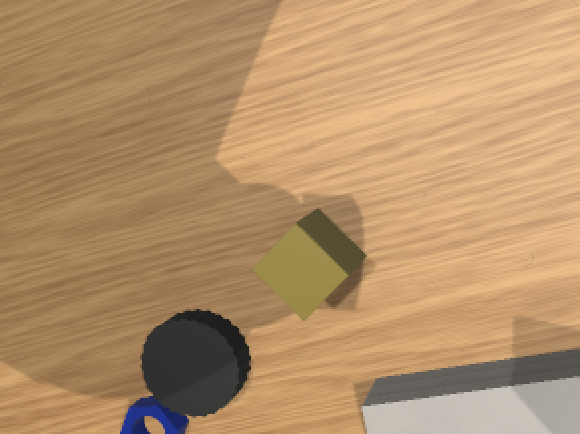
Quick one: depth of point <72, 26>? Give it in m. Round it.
around 0.49 m
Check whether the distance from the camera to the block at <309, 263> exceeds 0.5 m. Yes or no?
no
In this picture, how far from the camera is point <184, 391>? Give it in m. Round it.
around 0.48 m
